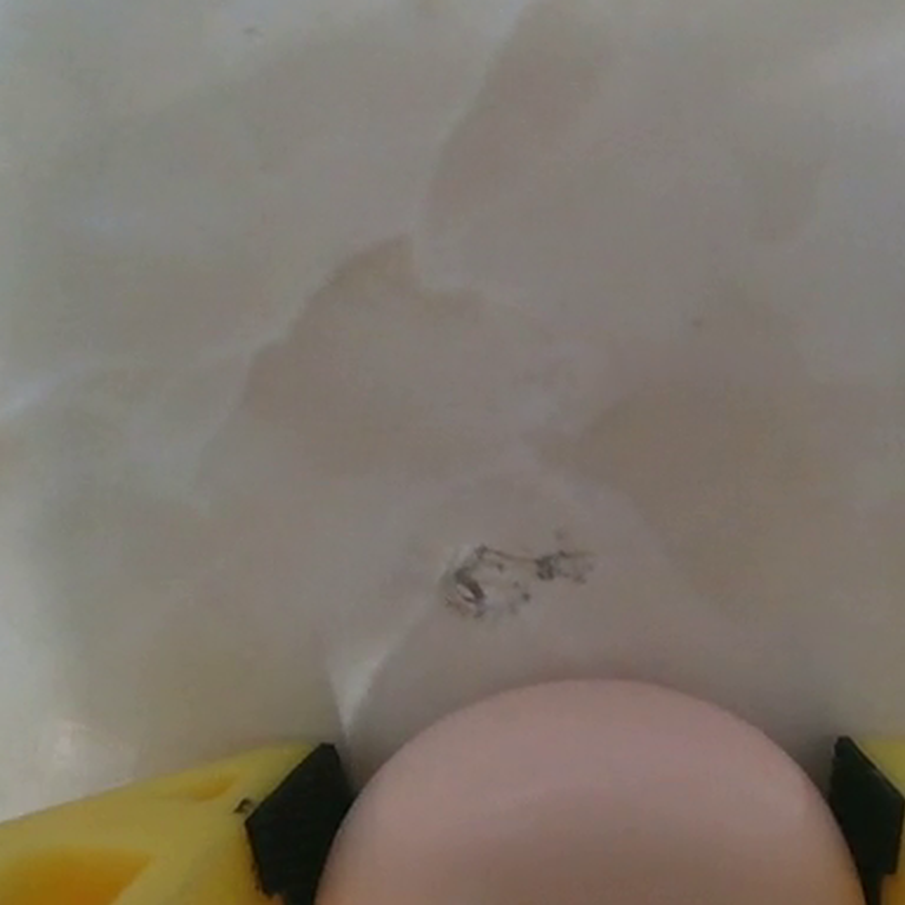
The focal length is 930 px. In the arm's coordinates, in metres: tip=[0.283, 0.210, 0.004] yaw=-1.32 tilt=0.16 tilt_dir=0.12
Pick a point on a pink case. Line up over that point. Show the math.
Pink case: at (588, 896)
Where the gripper would land: (581, 784)
Error right in the image ≈ 0.000 m
Error up in the image ≈ 0.004 m
Image right, in the arm's axes = (cos(yaw), sin(yaw)) = (cos(-1.32), sin(-1.32)) = (0.248, -0.969)
Image up, in the arm's axes = (-sin(yaw), cos(yaw)) = (0.969, 0.248)
Move = error right · image right + error up · image up = 0.000 · (0.248, -0.969) + 0.004 · (0.969, 0.248) = (0.004, 0.001) m
New position = tip + move = (0.283, 0.210) + (0.004, 0.001) = (0.287, 0.211) m
Length of the move = √(0.004² + 0.001²) = 0.004 m
Already lined up (within 0.02 m)? 0.004 < 0.02, so yes
